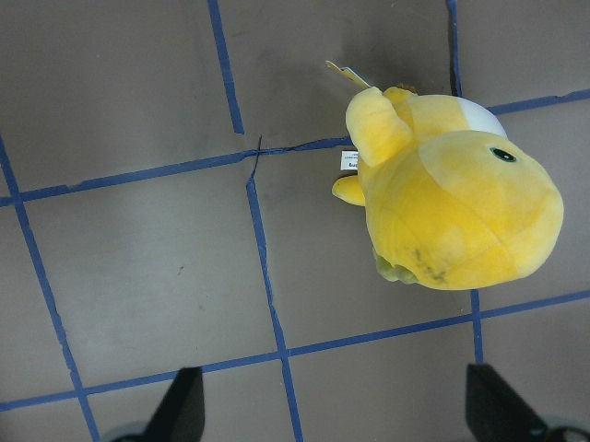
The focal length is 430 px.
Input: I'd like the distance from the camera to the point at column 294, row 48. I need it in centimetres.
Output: About 43.5 centimetres.
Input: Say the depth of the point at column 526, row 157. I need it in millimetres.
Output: About 275 millimetres.
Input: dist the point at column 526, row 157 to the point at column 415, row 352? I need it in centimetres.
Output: About 31.0 centimetres.
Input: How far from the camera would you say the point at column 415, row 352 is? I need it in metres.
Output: About 0.514 metres.
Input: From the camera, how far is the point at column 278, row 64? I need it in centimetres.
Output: About 43.7 centimetres.
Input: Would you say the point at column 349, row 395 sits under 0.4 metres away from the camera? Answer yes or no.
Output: No.
